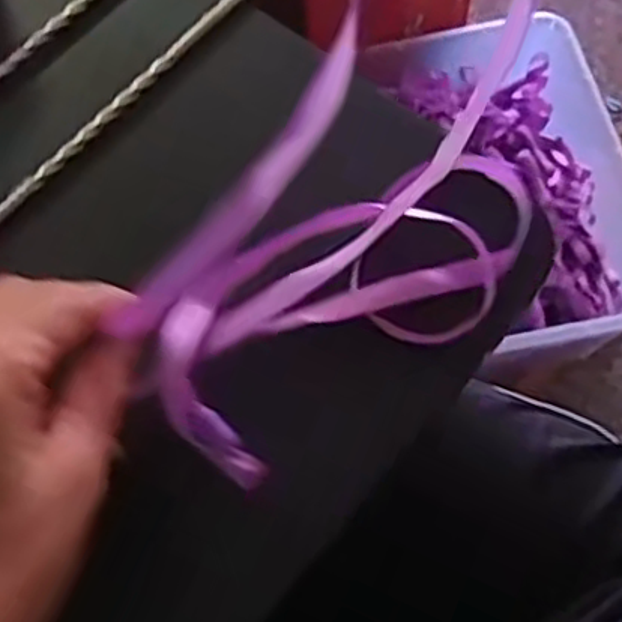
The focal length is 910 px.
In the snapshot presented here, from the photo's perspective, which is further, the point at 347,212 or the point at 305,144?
the point at 347,212

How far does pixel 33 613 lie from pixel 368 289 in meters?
0.150

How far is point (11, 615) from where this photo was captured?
0.219 meters

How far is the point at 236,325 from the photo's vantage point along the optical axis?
0.297 m

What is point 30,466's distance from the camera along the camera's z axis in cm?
22.9

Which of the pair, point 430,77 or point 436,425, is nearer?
point 436,425

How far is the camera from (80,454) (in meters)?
0.243

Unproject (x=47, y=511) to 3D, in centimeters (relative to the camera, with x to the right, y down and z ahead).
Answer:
(-6.7, 5.1, 23.1)

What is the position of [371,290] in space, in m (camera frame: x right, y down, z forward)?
(0.021, -0.007, 0.314)

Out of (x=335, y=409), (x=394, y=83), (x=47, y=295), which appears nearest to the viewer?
(x=47, y=295)

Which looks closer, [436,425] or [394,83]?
[436,425]

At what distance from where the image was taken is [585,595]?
0.420m

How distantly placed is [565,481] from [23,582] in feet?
1.017

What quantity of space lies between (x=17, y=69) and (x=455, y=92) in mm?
511

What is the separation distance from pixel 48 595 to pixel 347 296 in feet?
0.451

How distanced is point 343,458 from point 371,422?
0.075ft

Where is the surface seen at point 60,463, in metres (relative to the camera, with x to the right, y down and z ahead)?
(-0.065, 0.040, 0.237)

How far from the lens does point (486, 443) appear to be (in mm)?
460

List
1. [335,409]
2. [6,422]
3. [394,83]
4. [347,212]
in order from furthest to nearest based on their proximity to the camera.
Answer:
1. [394,83]
2. [335,409]
3. [347,212]
4. [6,422]

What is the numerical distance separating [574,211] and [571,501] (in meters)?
0.391

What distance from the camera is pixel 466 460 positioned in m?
0.451

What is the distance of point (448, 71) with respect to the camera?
32.36 inches

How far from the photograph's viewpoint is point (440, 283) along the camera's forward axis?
31.7cm
